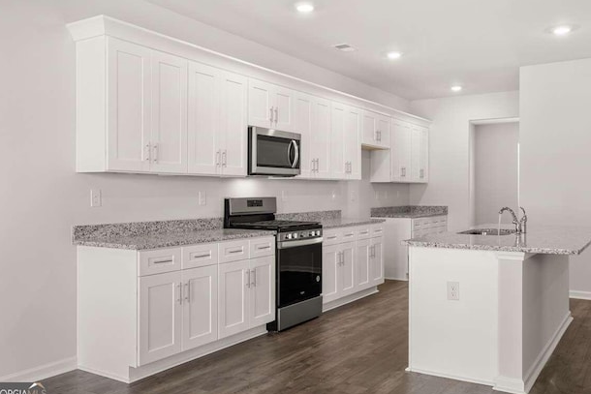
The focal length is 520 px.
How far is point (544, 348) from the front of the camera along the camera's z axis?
3866 mm

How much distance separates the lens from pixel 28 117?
3.39m

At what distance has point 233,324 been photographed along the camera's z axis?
407 centimetres

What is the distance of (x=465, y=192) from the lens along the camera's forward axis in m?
8.21

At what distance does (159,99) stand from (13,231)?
1.32 meters

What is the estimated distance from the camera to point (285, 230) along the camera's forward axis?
4.60 m

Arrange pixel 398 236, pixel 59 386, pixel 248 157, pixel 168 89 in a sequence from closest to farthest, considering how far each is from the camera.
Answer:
pixel 59 386 → pixel 168 89 → pixel 248 157 → pixel 398 236

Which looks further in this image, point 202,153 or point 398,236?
point 398,236

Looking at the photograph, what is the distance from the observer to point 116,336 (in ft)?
11.2

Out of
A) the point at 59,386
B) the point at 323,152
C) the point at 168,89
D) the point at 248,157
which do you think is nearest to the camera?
the point at 59,386

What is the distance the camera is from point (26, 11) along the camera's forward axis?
3.38 meters

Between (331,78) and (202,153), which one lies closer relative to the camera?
(202,153)

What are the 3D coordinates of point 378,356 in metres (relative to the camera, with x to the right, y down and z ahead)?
(0.62, 1.20, 3.93)

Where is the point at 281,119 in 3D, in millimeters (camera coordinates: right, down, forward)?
(-136, -754, 5104)

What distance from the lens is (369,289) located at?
629 centimetres

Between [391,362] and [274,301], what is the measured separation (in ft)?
3.86

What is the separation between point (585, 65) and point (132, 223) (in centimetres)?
528

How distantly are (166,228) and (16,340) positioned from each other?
4.39ft

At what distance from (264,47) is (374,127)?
208 centimetres

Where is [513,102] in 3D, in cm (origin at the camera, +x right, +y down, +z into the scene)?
(324, -141, 781)

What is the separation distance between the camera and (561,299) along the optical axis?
183 inches

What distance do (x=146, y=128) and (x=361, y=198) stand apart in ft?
13.3
